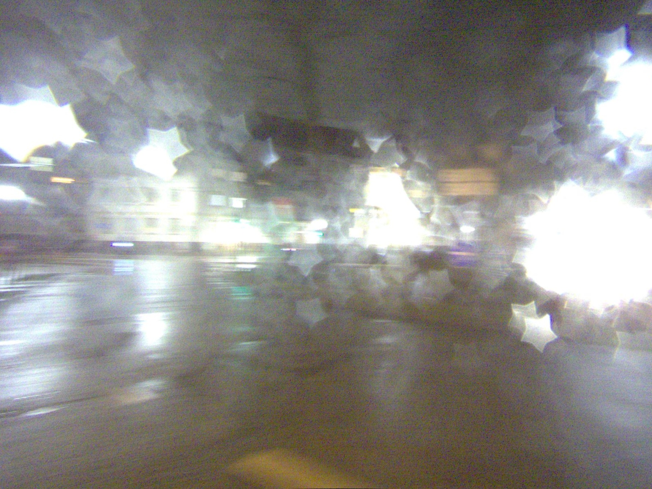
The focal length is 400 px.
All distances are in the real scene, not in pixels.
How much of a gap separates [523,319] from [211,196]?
42.4 meters

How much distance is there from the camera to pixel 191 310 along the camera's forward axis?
8.47 meters

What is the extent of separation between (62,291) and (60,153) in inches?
2024

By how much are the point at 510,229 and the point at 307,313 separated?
526 cm

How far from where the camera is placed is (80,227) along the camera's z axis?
5301cm

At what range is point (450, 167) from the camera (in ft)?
28.1

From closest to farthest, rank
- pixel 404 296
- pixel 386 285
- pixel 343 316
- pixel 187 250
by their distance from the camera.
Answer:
pixel 343 316
pixel 404 296
pixel 386 285
pixel 187 250

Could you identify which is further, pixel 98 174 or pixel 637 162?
pixel 98 174

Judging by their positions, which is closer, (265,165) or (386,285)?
(386,285)

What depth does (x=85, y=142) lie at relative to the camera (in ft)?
186

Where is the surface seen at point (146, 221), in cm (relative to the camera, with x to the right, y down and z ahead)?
(-1937, -240, 4441)

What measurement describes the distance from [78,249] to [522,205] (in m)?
44.2

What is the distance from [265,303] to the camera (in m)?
9.51

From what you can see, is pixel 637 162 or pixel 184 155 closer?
pixel 637 162

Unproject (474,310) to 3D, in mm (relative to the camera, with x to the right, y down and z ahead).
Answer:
(3003, 1282, 7973)

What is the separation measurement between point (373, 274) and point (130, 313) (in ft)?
20.9

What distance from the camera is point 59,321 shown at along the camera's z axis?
730 centimetres

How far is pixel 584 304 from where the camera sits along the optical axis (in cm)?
766

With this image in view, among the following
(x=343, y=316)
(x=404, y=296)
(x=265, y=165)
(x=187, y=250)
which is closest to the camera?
(x=343, y=316)

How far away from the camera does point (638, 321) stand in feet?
21.4

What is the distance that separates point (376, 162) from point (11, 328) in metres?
10.1

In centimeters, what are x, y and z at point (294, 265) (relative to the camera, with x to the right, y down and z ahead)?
(-106, 69, 1383)

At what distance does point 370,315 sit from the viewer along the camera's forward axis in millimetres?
8876
